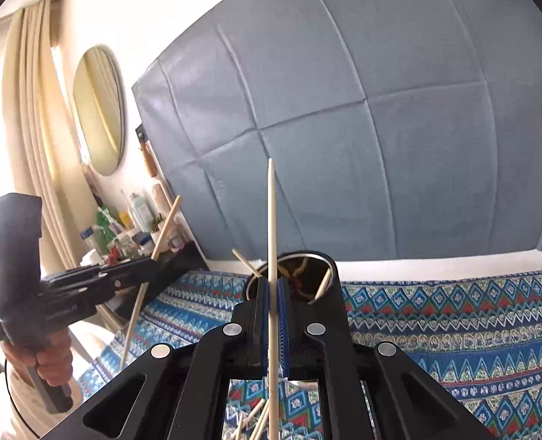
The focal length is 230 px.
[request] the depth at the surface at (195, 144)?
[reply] 21 inches
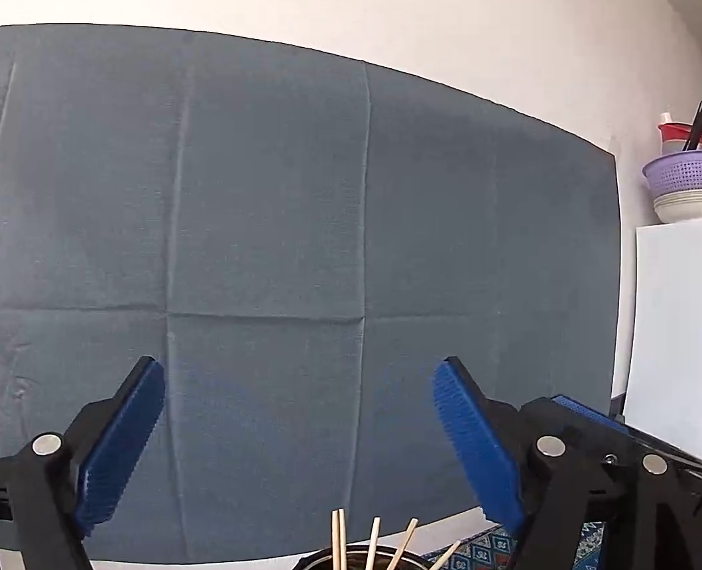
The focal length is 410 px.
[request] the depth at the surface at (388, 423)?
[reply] 18 inches
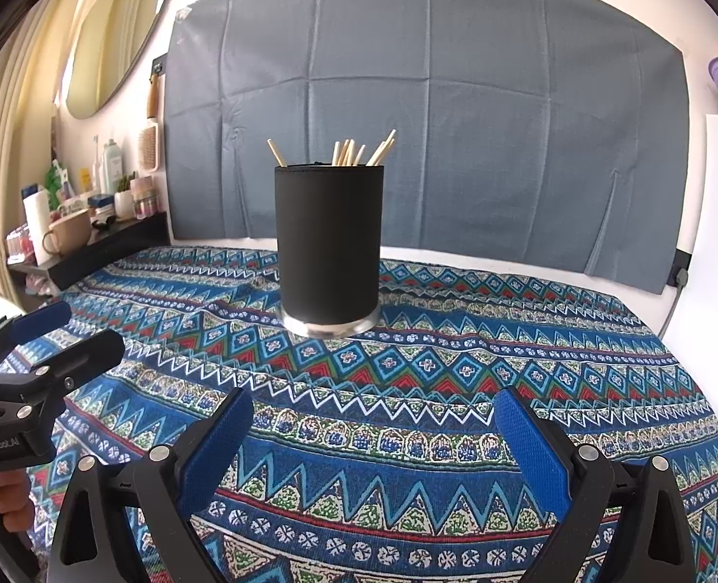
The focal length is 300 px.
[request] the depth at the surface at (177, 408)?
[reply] 8 inches
